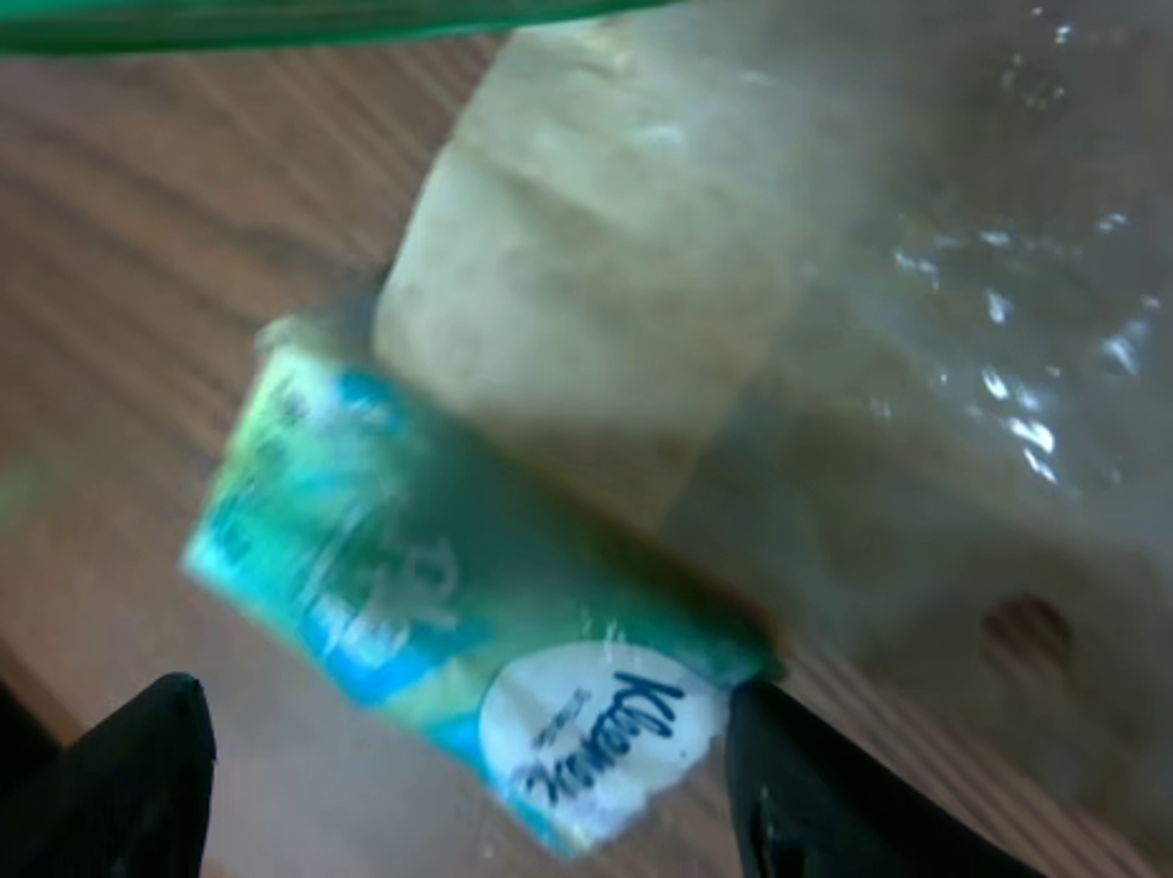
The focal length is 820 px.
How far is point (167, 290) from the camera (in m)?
0.150
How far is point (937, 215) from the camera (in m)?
0.088
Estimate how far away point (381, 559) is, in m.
0.109
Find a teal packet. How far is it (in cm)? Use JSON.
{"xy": [504, 625], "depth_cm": 10.5}
